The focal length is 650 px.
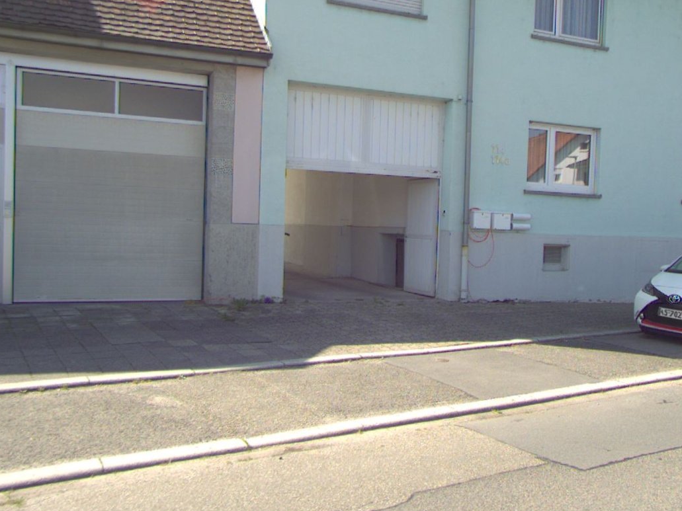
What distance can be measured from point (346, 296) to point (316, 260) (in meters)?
4.98

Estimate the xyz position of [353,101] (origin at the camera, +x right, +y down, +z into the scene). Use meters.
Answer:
(0.22, -2.61, 11.44)

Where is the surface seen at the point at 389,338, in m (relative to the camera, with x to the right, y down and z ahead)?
(0.62, 1.02, 8.35)

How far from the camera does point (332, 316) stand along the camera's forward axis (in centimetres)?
928

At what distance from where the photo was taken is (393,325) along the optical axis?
910 centimetres

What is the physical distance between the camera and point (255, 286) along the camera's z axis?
10.7 metres

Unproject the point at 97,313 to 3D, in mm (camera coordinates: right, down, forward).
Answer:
(-3182, 730, 8573)

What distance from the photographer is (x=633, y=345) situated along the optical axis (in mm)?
8713

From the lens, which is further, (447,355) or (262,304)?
(262,304)

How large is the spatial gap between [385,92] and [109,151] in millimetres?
4847

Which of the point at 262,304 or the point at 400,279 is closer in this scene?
the point at 262,304

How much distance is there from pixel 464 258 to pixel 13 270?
7548 mm

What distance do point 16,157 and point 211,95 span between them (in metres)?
2.97

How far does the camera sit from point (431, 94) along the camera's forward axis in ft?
39.4

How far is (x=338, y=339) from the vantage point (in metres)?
7.99

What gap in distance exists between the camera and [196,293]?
10.6 meters

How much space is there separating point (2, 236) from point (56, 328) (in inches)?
108

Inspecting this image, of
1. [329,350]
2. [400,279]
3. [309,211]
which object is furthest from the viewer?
[309,211]

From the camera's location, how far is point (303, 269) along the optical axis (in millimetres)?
15136

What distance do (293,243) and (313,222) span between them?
215 centimetres

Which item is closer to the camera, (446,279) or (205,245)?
(205,245)

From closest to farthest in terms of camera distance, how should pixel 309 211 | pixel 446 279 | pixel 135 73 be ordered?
pixel 135 73 → pixel 446 279 → pixel 309 211

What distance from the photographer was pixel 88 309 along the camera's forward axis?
882 cm
